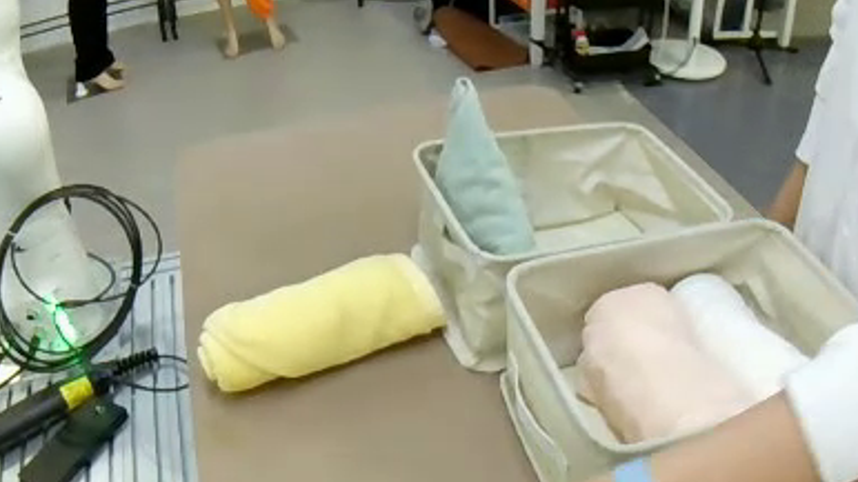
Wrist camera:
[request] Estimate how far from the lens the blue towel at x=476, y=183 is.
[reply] 780 millimeters or so.
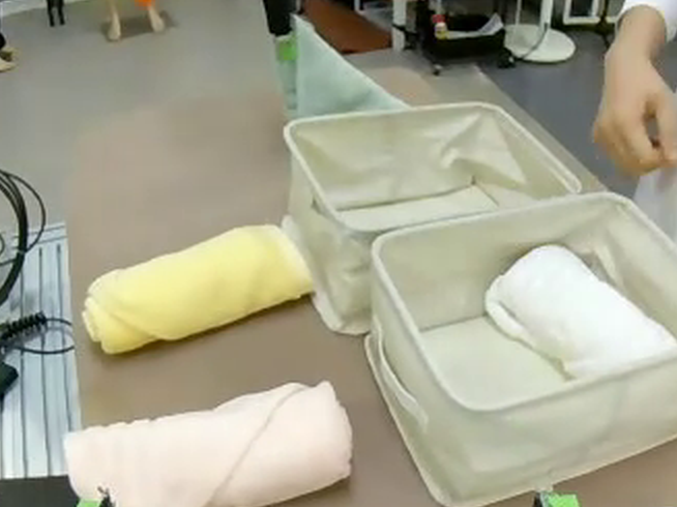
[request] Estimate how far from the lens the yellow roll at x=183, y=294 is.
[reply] 729 millimeters or so.
